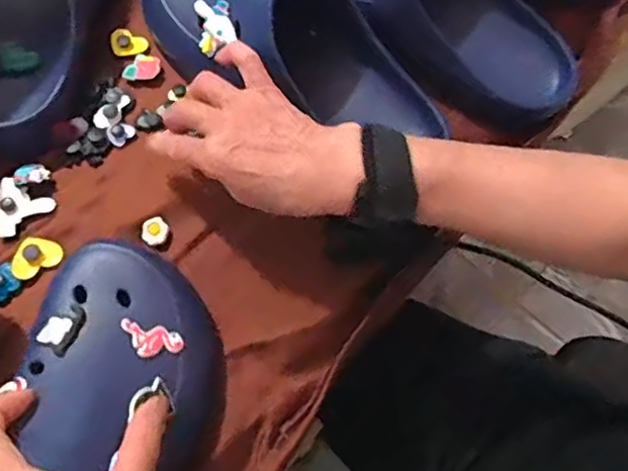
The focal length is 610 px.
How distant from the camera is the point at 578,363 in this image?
1.856 feet

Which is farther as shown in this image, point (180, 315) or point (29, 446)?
point (180, 315)

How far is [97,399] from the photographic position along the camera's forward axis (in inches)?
13.94

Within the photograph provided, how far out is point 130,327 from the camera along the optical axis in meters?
0.37

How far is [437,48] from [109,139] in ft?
0.87

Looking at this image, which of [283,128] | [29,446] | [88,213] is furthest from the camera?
[88,213]

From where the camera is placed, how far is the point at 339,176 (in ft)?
1.21

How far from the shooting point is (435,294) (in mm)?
1050

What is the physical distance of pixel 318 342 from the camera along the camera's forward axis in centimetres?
43.4

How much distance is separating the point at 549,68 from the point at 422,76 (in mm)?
99

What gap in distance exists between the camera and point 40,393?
13.60 inches

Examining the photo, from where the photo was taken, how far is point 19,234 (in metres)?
0.43

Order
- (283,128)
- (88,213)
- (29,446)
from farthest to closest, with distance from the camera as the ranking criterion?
(88,213) > (283,128) > (29,446)

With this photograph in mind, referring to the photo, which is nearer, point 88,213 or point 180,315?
point 180,315

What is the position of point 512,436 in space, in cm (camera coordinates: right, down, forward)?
(14.5, 14.0, 49.6)

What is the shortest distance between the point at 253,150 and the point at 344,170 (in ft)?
0.18

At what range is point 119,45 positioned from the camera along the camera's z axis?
0.50 metres

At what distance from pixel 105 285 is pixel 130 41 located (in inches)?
9.07

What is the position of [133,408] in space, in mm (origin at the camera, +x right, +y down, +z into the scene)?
(-99, 90, 357)

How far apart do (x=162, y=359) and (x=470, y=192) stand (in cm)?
20.5

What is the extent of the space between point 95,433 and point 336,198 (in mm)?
182

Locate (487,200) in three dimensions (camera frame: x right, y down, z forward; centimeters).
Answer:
(10.1, -2.4, 36.7)
